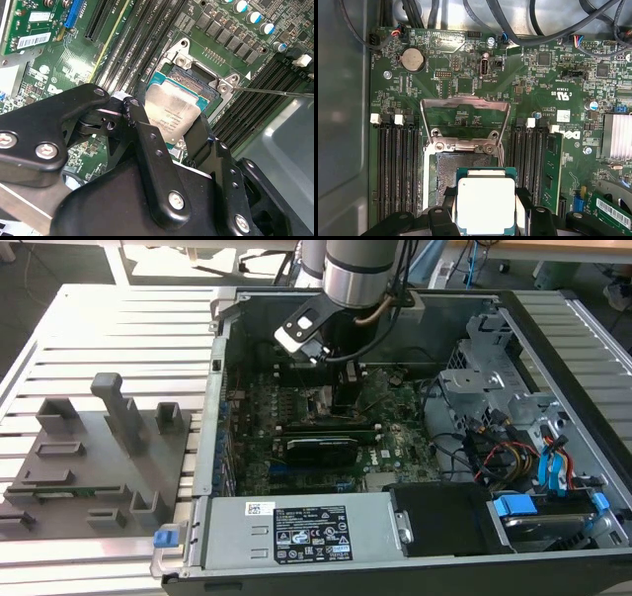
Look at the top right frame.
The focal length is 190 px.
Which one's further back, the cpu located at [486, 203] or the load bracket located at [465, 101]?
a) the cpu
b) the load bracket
b
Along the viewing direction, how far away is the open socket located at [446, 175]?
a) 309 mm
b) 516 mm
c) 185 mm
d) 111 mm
c
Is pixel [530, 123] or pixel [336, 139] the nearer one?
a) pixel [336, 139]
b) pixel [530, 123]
a
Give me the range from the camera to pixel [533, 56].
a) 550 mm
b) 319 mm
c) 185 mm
c
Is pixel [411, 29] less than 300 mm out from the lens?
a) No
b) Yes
b
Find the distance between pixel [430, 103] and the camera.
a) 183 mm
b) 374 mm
a
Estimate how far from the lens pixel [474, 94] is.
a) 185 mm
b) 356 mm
a
